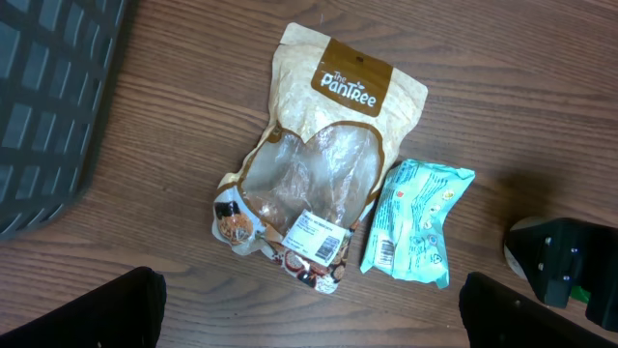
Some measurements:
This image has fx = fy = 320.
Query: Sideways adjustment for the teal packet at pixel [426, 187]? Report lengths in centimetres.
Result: 10.6 centimeters to the right
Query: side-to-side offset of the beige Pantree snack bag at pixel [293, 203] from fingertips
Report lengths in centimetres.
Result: 1.4 centimeters to the left
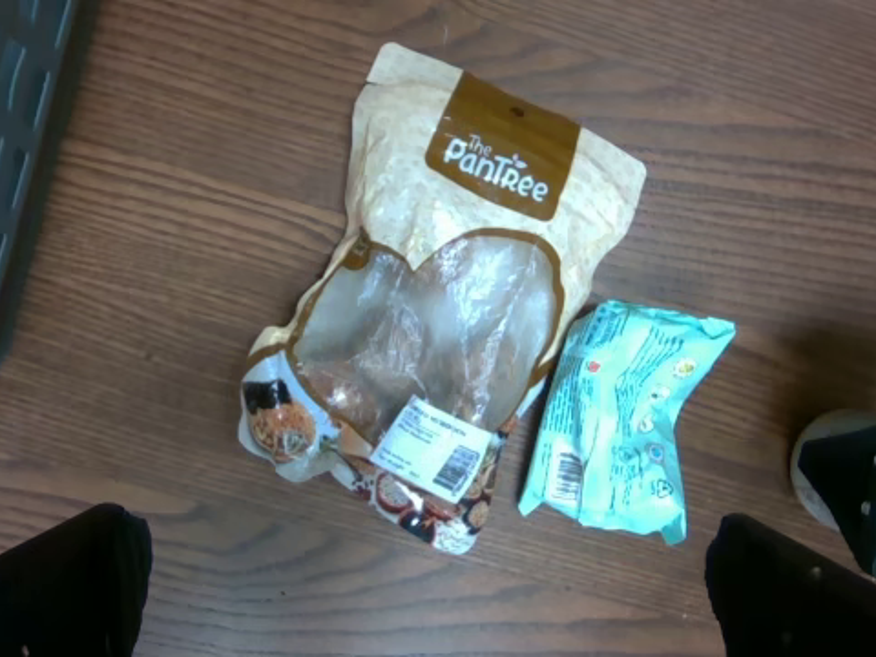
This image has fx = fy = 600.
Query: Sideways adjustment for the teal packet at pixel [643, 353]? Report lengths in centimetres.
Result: 10.6 centimeters to the right
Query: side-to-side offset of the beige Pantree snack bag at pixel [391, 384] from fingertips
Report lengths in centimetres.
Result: 1.4 centimeters to the left
